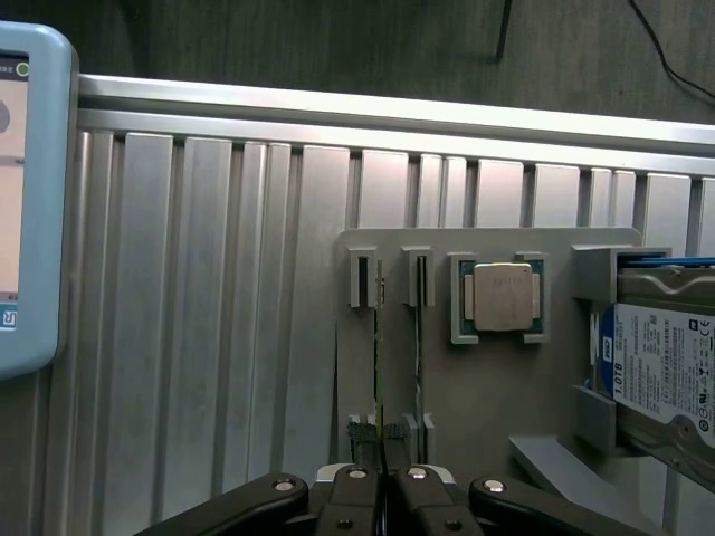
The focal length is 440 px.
- direct distance the silver processor located at (x=501, y=297)–the grey holder located at (x=492, y=391): 65 mm
- depth to the silver processor located at (x=501, y=297): 278 mm
- less depth (the grey holder located at (x=492, y=391) vs the hard drive located at (x=658, y=356)): The hard drive
- the point at (x=499, y=63) camera distance: 1146 mm
- line length the hard drive located at (x=658, y=356) to the point at (x=38, y=27): 397 mm
- the point at (x=375, y=107) depth estimate: 296 mm
